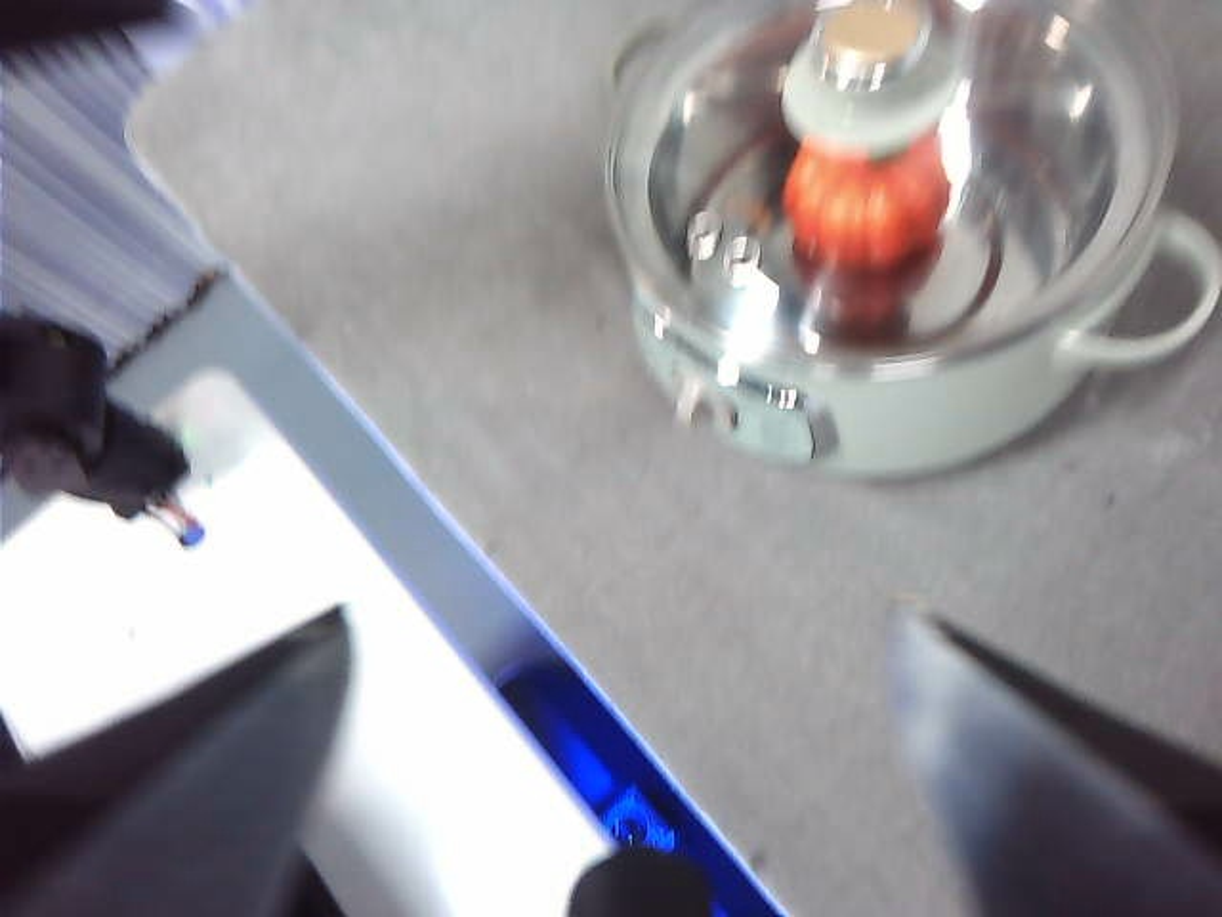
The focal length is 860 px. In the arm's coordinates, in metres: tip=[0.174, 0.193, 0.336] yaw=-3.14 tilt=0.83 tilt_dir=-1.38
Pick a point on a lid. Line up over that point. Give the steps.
Lid: at (1054, 115)
Spot straight below the gripper: (749, 789)
Error right in the picture ≈ 0.164 m
Error up in the picture ≈ 0.290 m
Picture right, in the arm's axes = (cos(yaw), sin(yaw)) = (cos(-3.14), sin(-3.14)) = (-1.000, -0.002)
Picture up, in the arm's axes = (-sin(yaw), cos(yaw)) = (0.002, -1.000)
Move = error right × picture right + error up × picture up = 0.164 × (-1.000, -0.002) + 0.290 × (0.002, -1.000) = (-0.163, -0.290) m
New position = tip + move = (0.174, 0.193) + (-0.163, -0.290) = (0.011, -0.097) m
Length of the move = √((-0.163)² + (-0.290)²) = 0.333 m
Lined up before the move (within 0.02 m)? 0.333 ≥ 0.02, so no
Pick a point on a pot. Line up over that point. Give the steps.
Pot: at (905, 371)
Spot straight below the gripper: (749, 789)
Error right in the picture ≈ 0.077 m
Error up in the picture ≈ 0.144 m
Picture right, in the arm's axes = (cos(yaw), sin(yaw)) = (cos(-3.14), sin(-3.14)) = (-1.000, -0.002)
Picture up, in the arm's axes = (-sin(yaw), cos(yaw)) = (0.002, -1.000)
Move = error right × picture right + error up × picture up = 0.077 × (-1.000, -0.002) + 0.144 × (0.002, -1.000) = (-0.077, -0.144) m
New position = tip + move = (0.174, 0.193) + (-0.077, -0.144) = (0.097, 0.049) m
Length of the move = √((-0.077)² + (-0.144)²) = 0.163 m
Lined up before the move (within 0.02 m)? 0.163 ≥ 0.02, so no
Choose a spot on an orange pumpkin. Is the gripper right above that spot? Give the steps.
Orange pumpkin: at (863, 211)
Spot straight below the gripper: (749, 789)
Error right in the picture ≈ 0.073 m
Error up in the picture ≈ 0.252 m
Picture right, in the arm's axes = (cos(yaw), sin(yaw)) = (cos(-3.14), sin(-3.14)) = (-1.000, -0.002)
Picture up, in the arm's axes = (-sin(yaw), cos(yaw)) = (0.002, -1.000)
Move = error right × picture right + error up × picture up = 0.073 × (-1.000, -0.002) + 0.252 × (0.002, -1.000) = (-0.072, -0.252) m
New position = tip + move = (0.174, 0.193) + (-0.072, -0.252) = (0.102, -0.059) m
Length of the move = √((-0.072)² + (-0.252)²) = 0.262 m
Lined up (within 0.02 m)? 0.262 ≥ 0.02, so no
